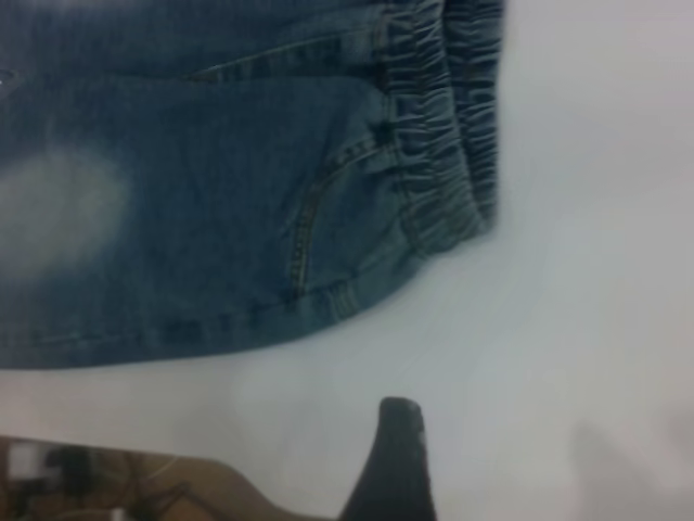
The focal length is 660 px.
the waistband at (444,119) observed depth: 15.3 inches
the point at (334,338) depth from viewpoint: 15.9 inches
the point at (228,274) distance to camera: 16.9 inches
